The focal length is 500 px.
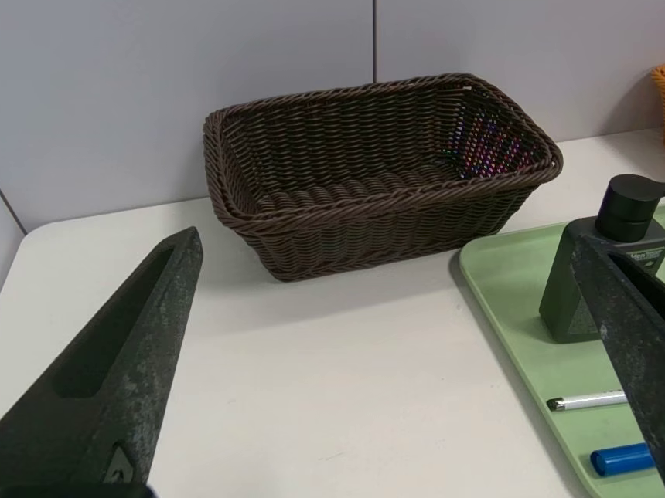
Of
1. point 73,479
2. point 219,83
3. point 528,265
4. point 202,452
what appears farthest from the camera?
point 219,83

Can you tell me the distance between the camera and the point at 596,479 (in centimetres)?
30.5

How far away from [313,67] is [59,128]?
10.07 inches

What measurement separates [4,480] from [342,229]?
347mm

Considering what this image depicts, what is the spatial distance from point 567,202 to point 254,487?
1.380 feet

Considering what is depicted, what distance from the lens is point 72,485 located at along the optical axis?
6.1 centimetres

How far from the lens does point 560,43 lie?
0.537 metres

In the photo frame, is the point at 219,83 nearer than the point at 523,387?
No

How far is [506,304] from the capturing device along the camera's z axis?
16.55 inches

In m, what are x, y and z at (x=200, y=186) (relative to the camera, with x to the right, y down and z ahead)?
(-0.147, -0.070, 0.566)

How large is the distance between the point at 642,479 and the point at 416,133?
1.276ft

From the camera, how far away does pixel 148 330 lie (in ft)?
0.289

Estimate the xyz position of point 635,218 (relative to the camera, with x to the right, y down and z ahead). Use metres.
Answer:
(0.193, -0.019, 0.310)

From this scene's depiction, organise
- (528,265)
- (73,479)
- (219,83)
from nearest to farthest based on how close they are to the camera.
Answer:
1. (73,479)
2. (528,265)
3. (219,83)

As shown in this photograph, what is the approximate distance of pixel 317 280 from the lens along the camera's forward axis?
461 millimetres

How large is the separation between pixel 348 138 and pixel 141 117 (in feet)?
0.693

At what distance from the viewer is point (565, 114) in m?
0.598

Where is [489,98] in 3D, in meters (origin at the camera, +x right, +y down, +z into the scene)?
(0.159, -0.152, 0.502)

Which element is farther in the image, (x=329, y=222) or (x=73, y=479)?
(x=329, y=222)

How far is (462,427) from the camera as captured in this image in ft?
1.120

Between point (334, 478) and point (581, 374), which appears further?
point (581, 374)

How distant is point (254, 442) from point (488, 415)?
0.165 m

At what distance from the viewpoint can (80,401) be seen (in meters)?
0.073
